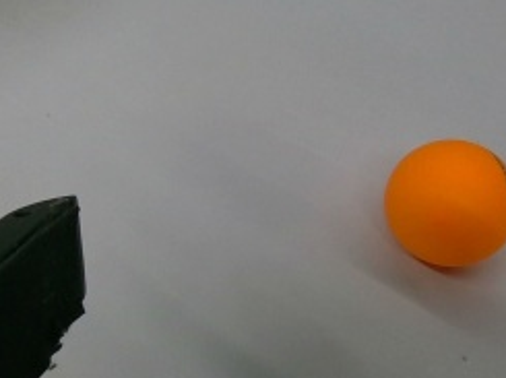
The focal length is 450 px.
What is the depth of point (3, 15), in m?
0.254
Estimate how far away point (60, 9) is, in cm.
25.6
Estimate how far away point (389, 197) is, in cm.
14.6
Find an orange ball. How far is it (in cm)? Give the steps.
Location: (451, 197)
Edges: (452, 141), (452, 265)
Size in pixels = 265 - 141 = 124 px
Physical size ≈ 3.8 cm
Distance from the camera = focal length · physical size / size in pixels = 450 · 3.8 / 124 = 13.8 cm
